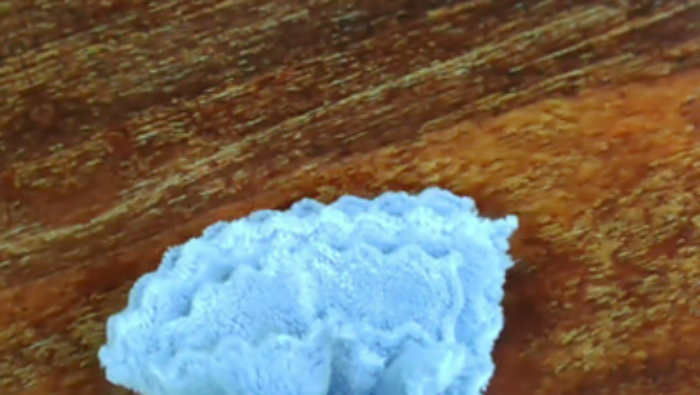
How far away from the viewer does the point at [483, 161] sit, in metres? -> 0.290 m
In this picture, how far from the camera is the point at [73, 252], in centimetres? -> 28.0 cm
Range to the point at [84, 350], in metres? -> 0.281 m
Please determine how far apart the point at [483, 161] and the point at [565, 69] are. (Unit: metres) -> 0.041 m
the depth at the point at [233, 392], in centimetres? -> 17.3 cm
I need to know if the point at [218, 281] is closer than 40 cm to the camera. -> Yep
